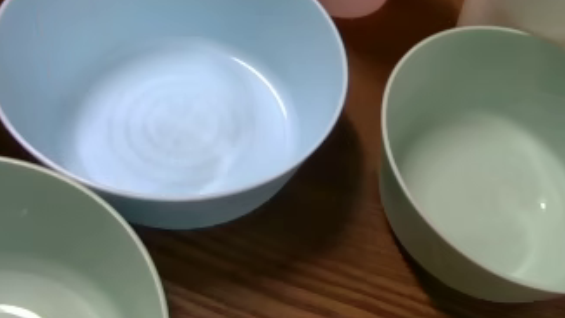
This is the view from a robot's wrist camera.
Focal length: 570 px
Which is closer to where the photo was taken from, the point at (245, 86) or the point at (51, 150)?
the point at (51, 150)
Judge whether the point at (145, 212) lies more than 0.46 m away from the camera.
no
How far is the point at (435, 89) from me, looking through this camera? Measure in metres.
0.243 m
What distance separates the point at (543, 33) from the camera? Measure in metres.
0.232 m
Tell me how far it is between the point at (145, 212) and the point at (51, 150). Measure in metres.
0.053 m
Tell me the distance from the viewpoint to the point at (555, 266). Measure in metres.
0.222 m
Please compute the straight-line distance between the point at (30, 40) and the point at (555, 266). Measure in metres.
0.221 m
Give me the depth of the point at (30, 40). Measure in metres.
0.217 m
